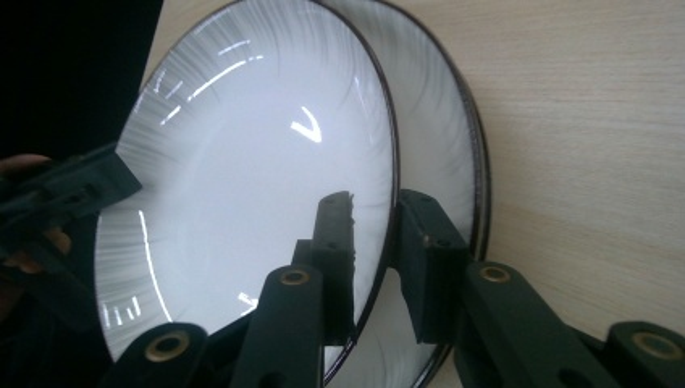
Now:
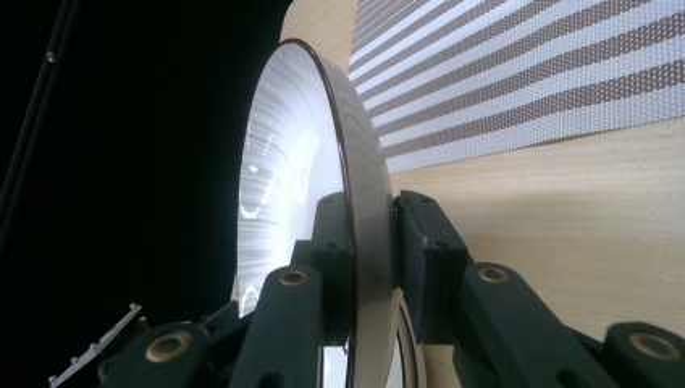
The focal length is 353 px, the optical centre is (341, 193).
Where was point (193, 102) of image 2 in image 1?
out of view
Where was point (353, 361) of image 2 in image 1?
moved
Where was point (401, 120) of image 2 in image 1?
out of view
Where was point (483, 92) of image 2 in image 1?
out of view
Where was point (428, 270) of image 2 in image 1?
on the gripper
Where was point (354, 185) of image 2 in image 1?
moved
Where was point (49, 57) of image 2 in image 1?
out of view
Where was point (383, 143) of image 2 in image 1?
out of view
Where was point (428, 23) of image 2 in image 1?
out of view
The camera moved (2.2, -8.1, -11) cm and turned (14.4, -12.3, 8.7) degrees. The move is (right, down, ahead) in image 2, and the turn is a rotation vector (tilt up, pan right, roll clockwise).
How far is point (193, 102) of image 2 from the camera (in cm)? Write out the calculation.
Same point in image 1: out of view, so can't triangulate
Depth by eye ~ 122.4 cm
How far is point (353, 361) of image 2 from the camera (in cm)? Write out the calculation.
Same point in image 1: it moved, so can't triangulate
Depth by eye ~ 7.7 cm
